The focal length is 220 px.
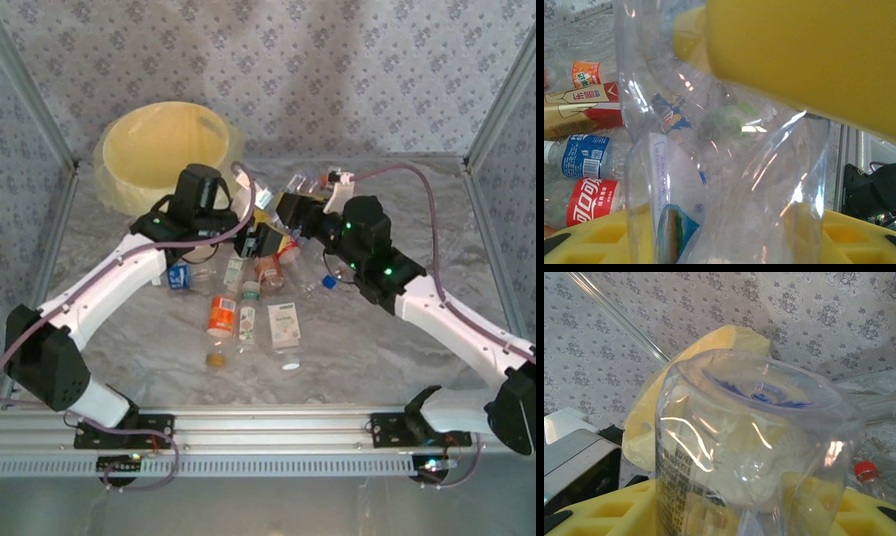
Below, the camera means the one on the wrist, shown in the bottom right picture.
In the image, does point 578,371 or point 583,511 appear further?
point 578,371

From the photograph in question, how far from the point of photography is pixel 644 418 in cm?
43.1

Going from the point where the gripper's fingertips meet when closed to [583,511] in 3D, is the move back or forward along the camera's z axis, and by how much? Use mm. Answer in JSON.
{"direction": "back", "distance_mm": 30}

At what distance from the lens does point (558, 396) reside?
580 millimetres

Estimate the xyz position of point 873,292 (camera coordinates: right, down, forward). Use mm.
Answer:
(272, -200, 380)

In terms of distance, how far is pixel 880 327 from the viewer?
0.419 m

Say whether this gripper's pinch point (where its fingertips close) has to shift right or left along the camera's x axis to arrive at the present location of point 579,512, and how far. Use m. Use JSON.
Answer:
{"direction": "left", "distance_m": 0.042}

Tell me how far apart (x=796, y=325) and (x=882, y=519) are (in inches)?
19.69

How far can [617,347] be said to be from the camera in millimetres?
701

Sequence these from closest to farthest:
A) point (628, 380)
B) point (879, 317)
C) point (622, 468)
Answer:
point (879, 317)
point (622, 468)
point (628, 380)

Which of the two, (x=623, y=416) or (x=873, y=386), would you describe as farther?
(x=623, y=416)

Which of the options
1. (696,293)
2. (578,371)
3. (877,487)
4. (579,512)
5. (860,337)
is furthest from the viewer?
(578,371)

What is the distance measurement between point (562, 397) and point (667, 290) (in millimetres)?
410

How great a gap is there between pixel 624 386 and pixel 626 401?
4.7 centimetres

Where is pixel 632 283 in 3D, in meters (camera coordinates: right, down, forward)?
(-0.247, -0.341, 0.599)

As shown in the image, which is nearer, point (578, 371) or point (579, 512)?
point (579, 512)

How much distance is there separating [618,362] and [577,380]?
0.437ft

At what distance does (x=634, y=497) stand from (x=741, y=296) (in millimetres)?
511

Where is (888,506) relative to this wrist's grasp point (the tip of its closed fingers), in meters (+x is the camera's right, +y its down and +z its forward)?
(0.048, -0.005, -0.031)

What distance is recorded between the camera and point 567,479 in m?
0.089

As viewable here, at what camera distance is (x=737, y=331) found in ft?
1.039

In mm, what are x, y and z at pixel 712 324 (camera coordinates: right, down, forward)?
(-21, -219, 594)

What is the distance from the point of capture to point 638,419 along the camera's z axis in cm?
42.2

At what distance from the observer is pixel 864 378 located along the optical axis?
0.483m

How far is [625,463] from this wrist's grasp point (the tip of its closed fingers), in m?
0.669

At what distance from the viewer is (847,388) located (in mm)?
499

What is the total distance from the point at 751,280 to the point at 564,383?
56.1 centimetres
